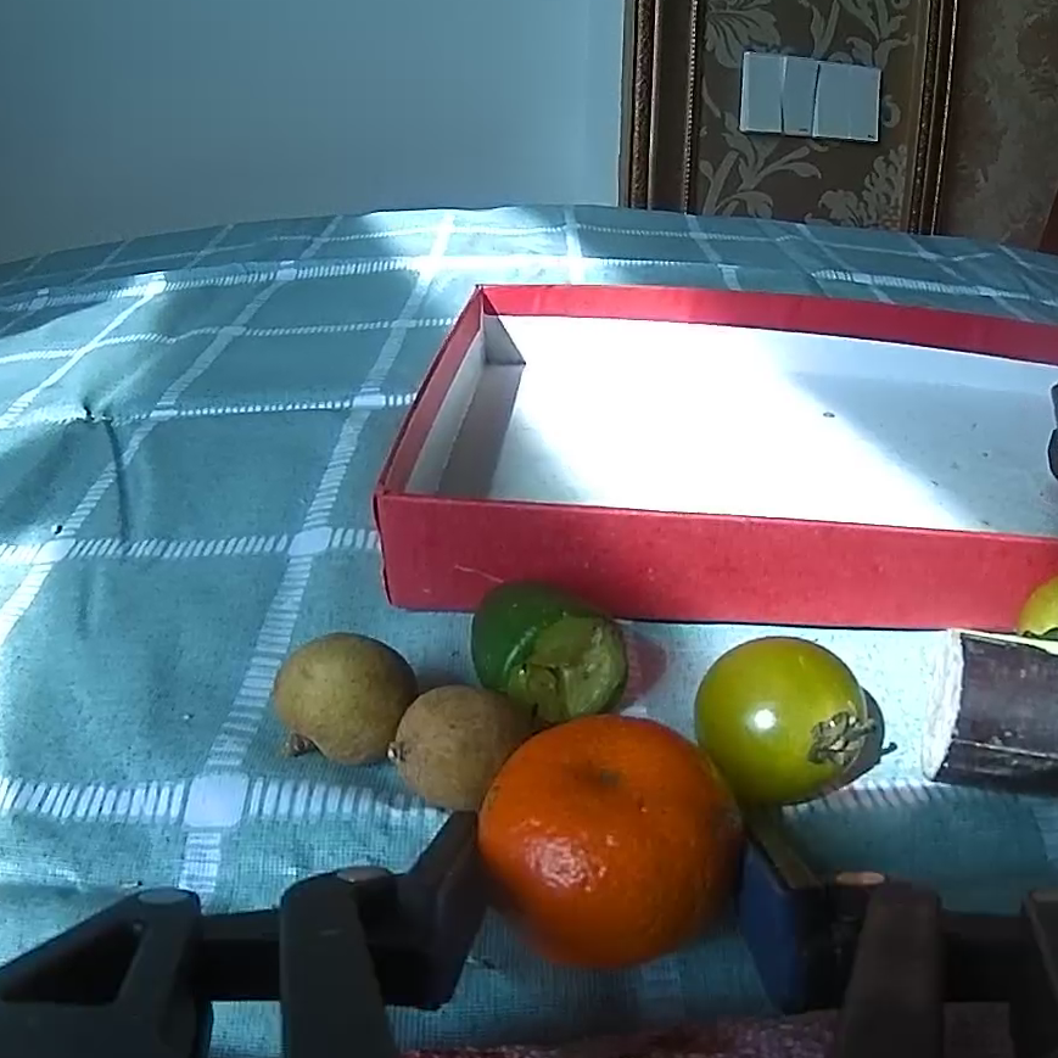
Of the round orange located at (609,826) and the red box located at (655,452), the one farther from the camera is the red box.
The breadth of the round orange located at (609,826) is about 4 centimetres.
